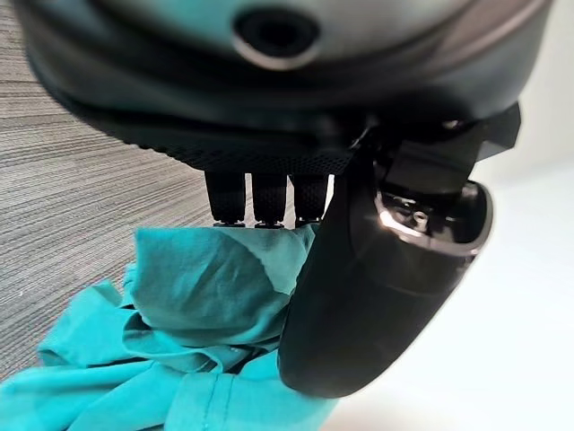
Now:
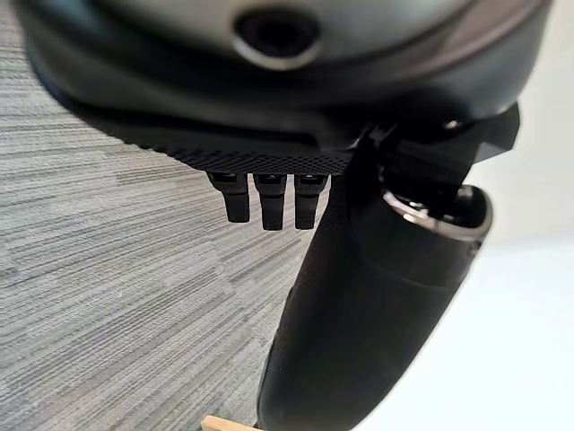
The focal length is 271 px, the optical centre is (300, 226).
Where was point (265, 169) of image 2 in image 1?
on the gripper
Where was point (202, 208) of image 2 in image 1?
[114, 189]
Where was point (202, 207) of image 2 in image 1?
[113, 188]
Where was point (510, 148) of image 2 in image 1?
on the gripper
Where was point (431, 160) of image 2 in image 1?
on the gripper
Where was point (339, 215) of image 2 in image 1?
on the gripper
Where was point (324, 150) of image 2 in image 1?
on the gripper
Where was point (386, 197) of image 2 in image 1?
on the gripper
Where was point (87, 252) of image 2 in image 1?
out of view
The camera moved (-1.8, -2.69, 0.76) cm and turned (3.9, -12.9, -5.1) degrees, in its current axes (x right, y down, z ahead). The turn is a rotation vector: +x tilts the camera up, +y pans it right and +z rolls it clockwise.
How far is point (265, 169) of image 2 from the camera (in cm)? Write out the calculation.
Match in image 1: it moves with the camera, so can't triangulate
Estimated depth: about 9.2 cm
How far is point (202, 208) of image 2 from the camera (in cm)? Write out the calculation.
Match in image 1: (114, 189)
Lens distortion: small
With the camera's turn undone = (114, 189) rotated by (-3.9, 12.9, 5.1) degrees = (197, 199)
Parallax in y = 199 - 208 = -9 px, too small to triangulate
Estimated depth: about 77.1 cm
